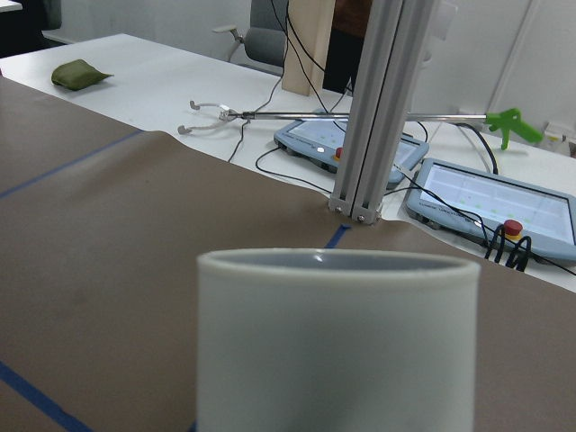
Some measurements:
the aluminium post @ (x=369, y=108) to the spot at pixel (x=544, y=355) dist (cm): 31.4
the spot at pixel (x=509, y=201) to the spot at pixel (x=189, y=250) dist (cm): 61.7
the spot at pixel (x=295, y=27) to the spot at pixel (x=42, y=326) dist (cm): 99.5
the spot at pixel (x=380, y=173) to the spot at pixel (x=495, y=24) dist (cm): 195.1
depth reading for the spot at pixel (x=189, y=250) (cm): 48.6
